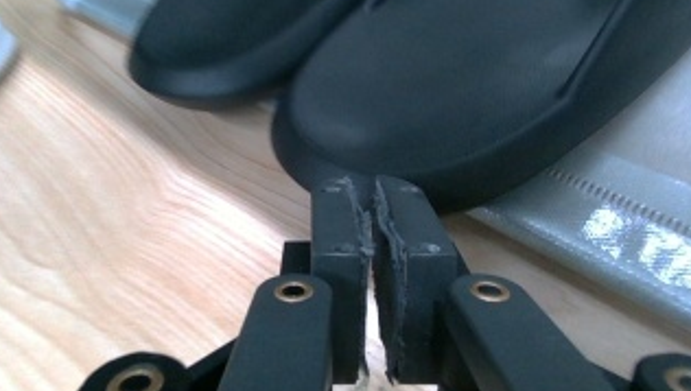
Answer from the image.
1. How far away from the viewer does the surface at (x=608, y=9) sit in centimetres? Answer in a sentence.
The photo places the surface at (x=608, y=9) at a depth of 14.8 cm.
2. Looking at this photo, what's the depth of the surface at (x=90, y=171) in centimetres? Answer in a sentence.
As far as I can tell, the surface at (x=90, y=171) is 20.2 cm from the camera.
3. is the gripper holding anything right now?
no, nothing looks gripped
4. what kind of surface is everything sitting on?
a light wood-grain surface
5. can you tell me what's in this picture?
a black gripper with worn fingertips is pointed at a pair of smooth black slippers lying on light wood, with some shiny clear plastic beside them.
